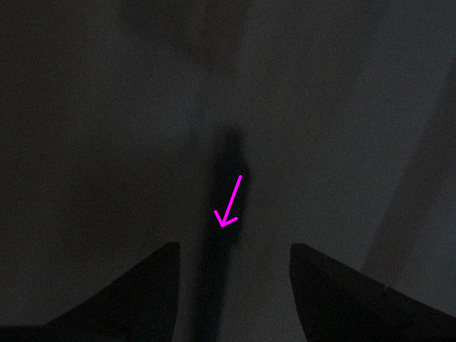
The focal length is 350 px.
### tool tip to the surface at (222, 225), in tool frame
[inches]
0.2 left, 0.1 up and 0.7 forward

